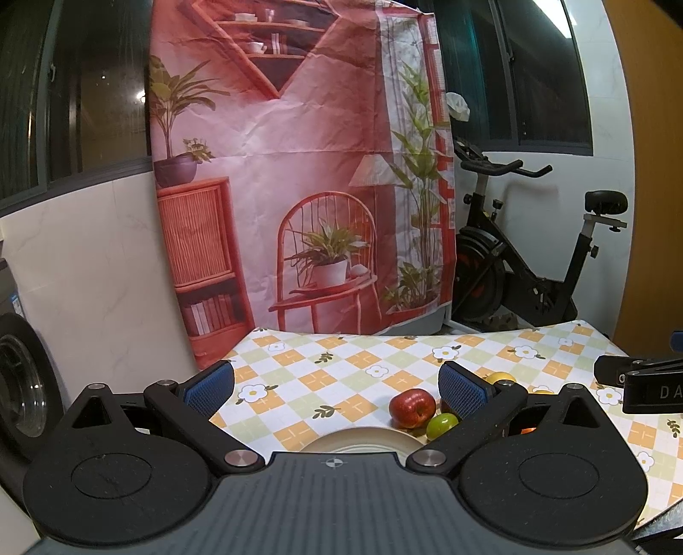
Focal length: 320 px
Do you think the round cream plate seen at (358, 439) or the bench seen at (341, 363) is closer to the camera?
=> the round cream plate
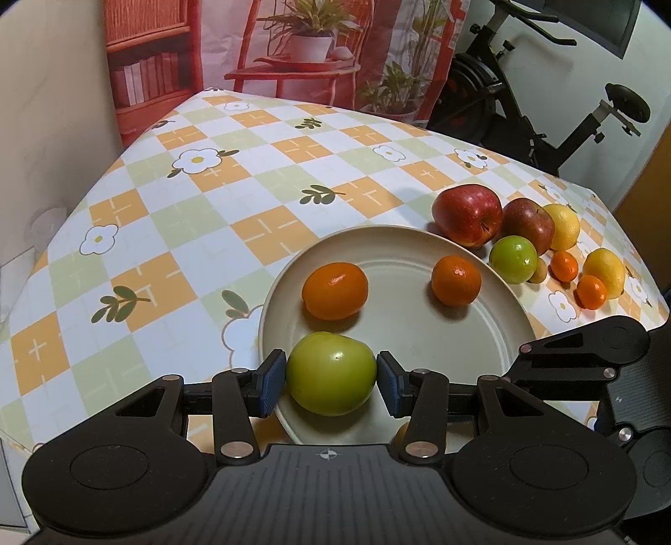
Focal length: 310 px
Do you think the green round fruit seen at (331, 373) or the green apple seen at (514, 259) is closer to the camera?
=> the green round fruit
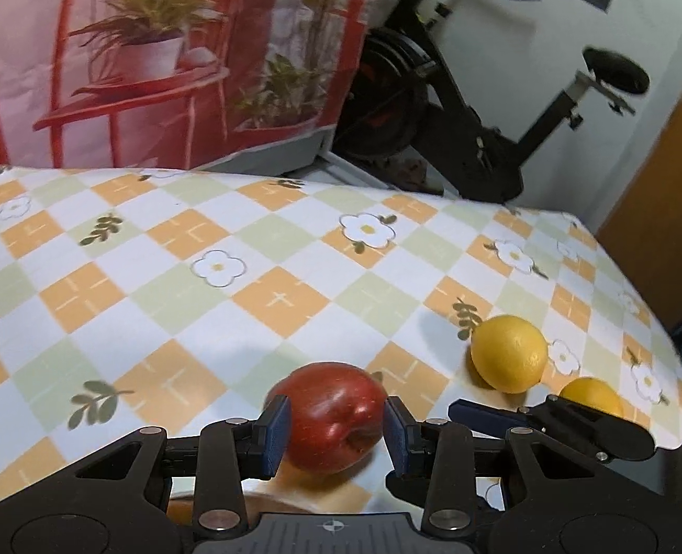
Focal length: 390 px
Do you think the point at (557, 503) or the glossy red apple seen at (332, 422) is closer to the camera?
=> the point at (557, 503)
